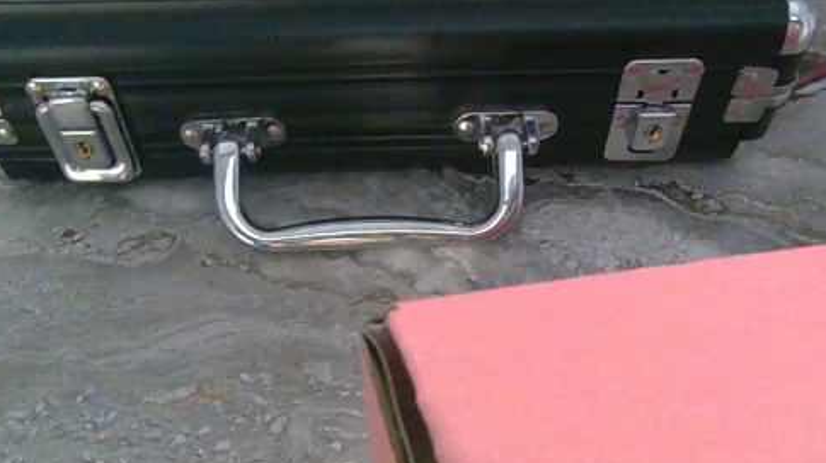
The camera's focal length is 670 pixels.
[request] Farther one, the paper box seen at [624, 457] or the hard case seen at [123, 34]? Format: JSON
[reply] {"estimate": "hard case"}
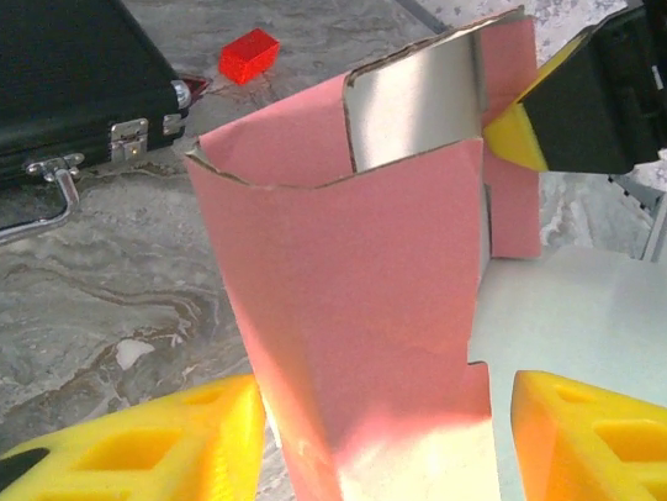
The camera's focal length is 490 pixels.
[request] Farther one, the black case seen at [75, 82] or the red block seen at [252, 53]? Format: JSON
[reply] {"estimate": "red block"}
